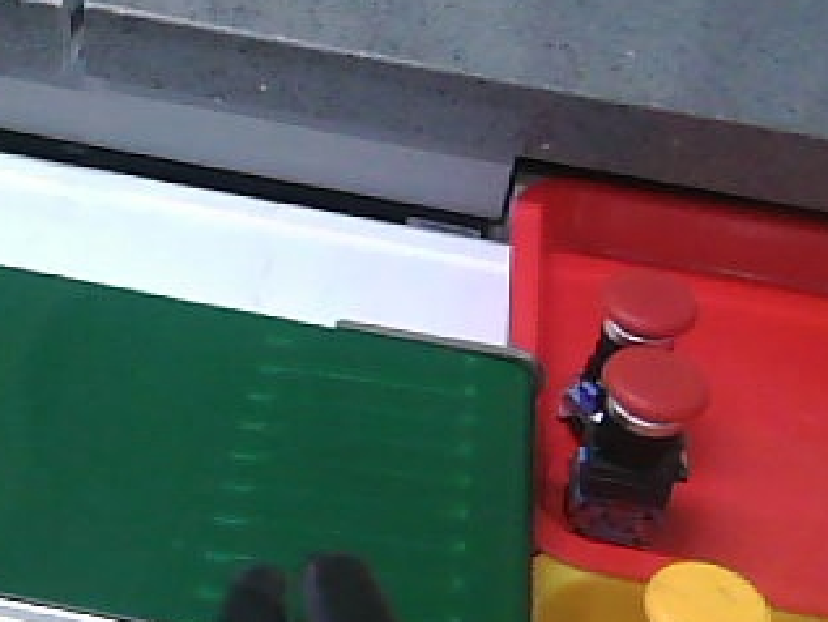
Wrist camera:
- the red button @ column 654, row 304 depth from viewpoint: 49.8 cm.
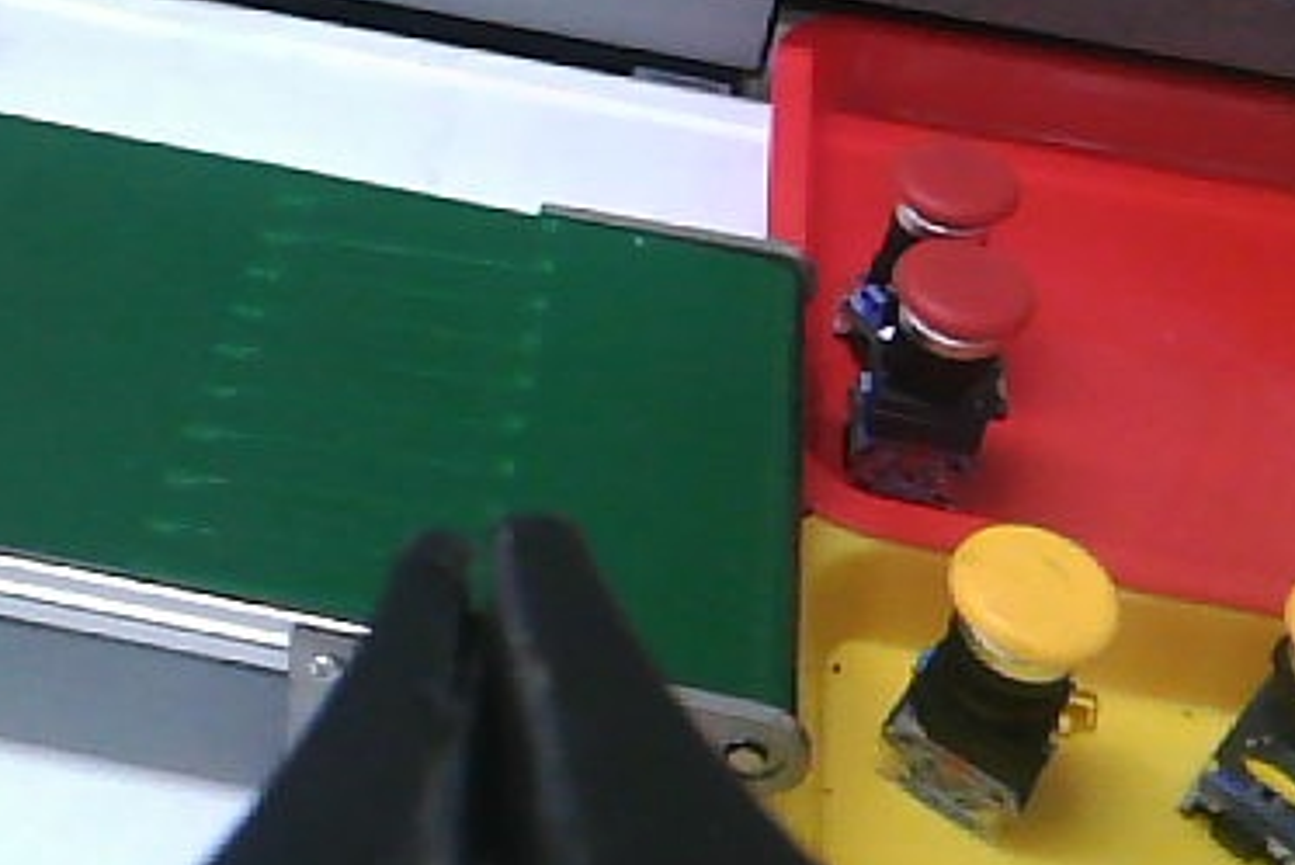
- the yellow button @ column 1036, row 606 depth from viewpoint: 38.2 cm.
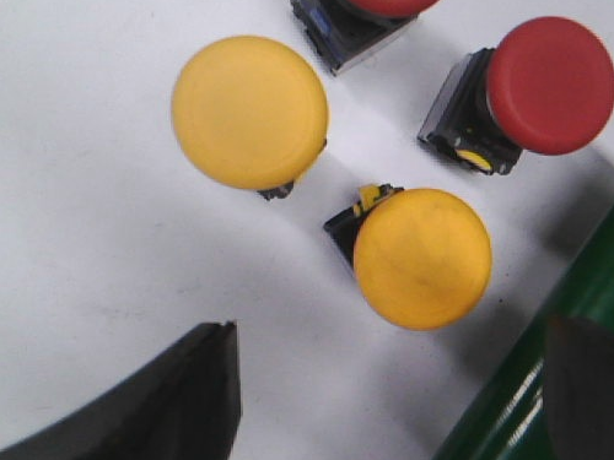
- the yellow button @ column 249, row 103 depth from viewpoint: 15.0 cm.
